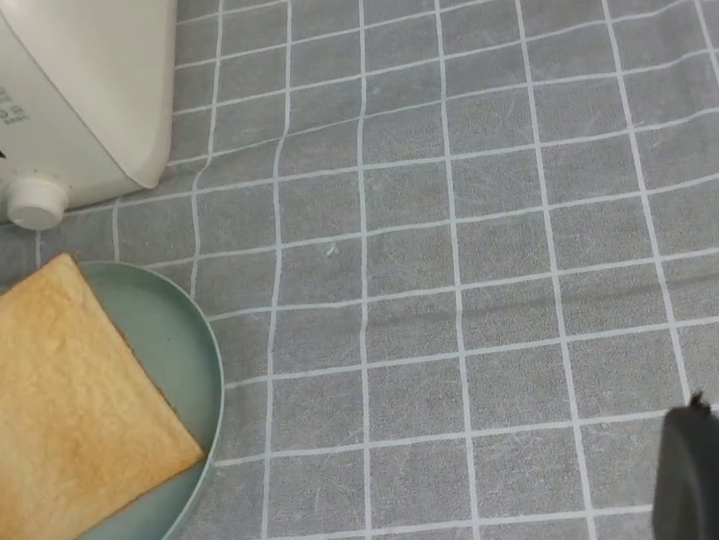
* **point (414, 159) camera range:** 48 centimetres
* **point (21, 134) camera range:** 45 centimetres
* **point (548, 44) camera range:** 50 centimetres
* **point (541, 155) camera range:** 46 centimetres
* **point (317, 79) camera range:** 54 centimetres
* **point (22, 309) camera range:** 44 centimetres
